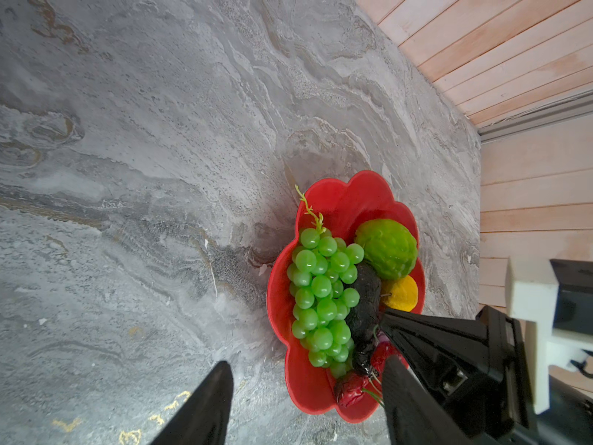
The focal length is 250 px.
**Question:** Please report the distance between the lens and the fruit bowl at (305,385).
**Answer:** About 230 millimetres from the camera.

**Question:** What's the z-distance of the spot at pixel (235,181) from the camera?
**Answer:** 247 millimetres.

**Question:** Compared with the spot at pixel (441,137), is the spot at pixel (387,68) farther from the camera?
**Answer:** no

**Question:** Report the depth value at the spot at pixel (201,201).
**Answer:** 227 millimetres.

**Question:** Determine whether the spot at pixel (11,229) is positioned at a distance of less than 71 millimetres from the camera.
**Answer:** no

**Question:** What's the range from the camera to the spot at pixel (362,322)?
**Answer:** I'd estimate 271 millimetres.

